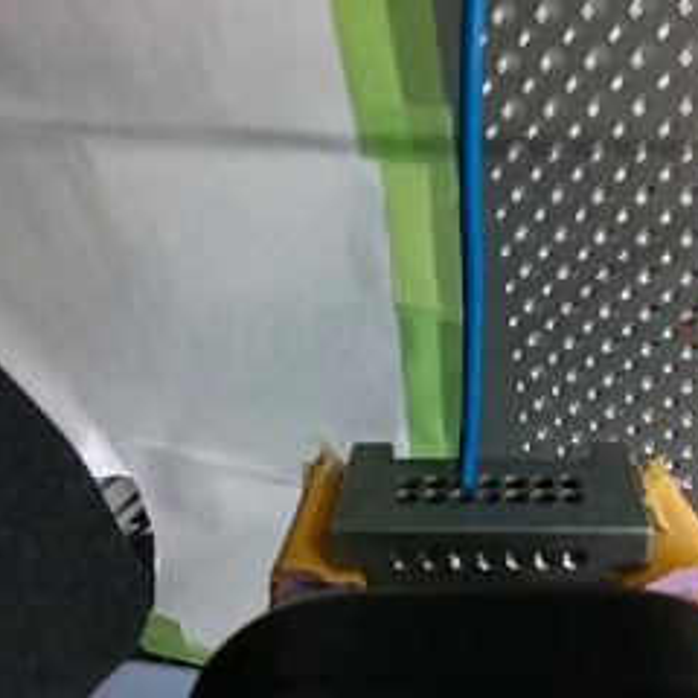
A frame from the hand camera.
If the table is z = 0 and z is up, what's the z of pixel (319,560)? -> 30.4 centimetres
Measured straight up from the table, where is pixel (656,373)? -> 0.0 centimetres
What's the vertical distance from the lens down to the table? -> 38.1 centimetres
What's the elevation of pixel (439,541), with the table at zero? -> 29.9 centimetres
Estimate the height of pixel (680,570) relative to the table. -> 28.9 centimetres
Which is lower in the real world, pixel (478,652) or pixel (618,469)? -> pixel (618,469)
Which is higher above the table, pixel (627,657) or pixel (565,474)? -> pixel (627,657)
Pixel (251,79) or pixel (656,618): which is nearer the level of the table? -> pixel (251,79)
